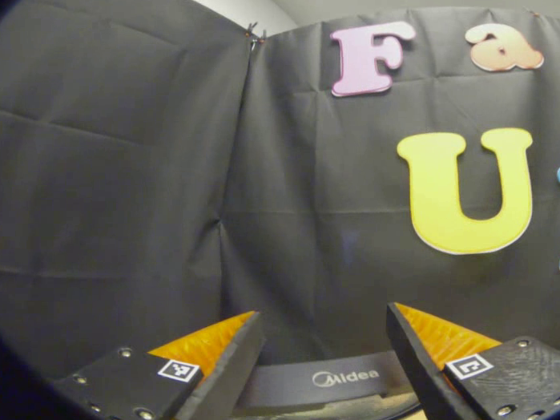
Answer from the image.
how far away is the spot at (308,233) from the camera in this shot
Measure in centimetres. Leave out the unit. 71.2
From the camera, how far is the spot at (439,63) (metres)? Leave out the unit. 0.578
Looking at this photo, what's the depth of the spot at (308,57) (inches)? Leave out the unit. 33.0
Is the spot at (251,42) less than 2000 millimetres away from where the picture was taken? Yep.
